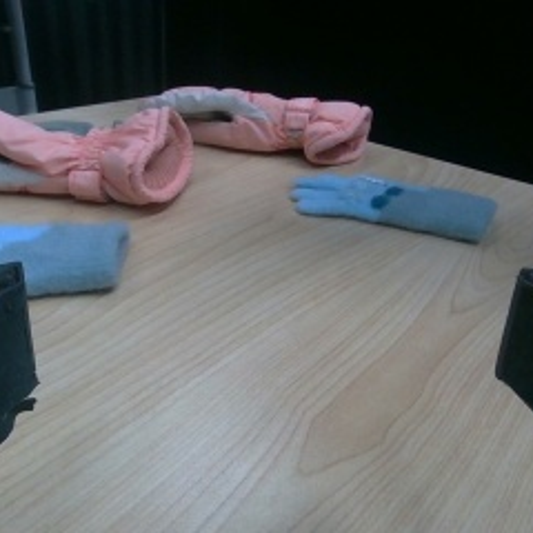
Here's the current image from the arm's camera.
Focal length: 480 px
### Counting the pink glove at pixel (127, 163) and the blue glove at pixel (449, 214), how many lie further left in the image than the blue glove at pixel (449, 214): none or one? Answer in JSON.
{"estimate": "one"}

### If a line-scan sensor read this frame column by column starting from the left edge, which would it capture first, the pink glove at pixel (127, 163) or the blue glove at pixel (449, 214)? Answer in JSON.
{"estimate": "the pink glove"}

